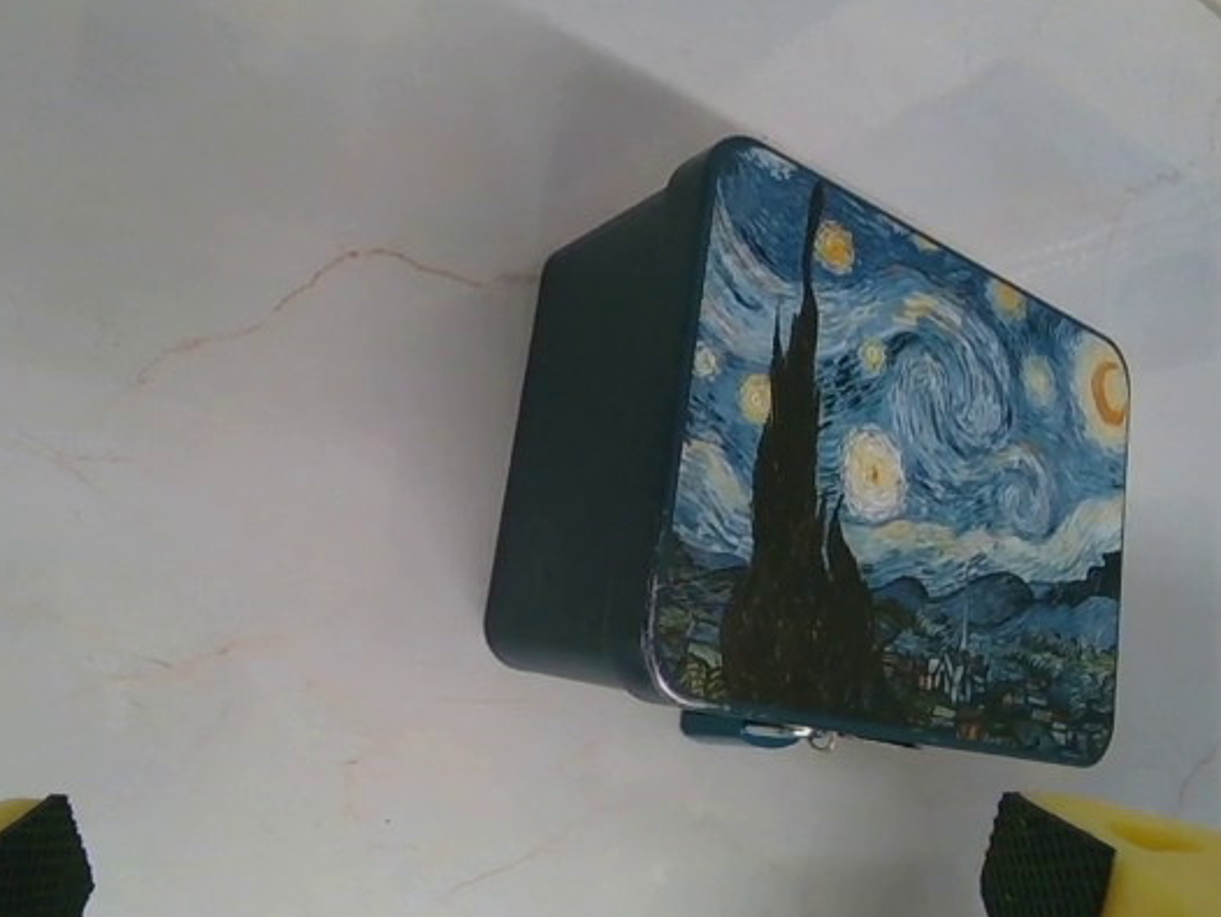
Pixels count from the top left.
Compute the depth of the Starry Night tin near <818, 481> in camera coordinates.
209mm.
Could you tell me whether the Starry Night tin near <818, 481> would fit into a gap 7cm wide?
no
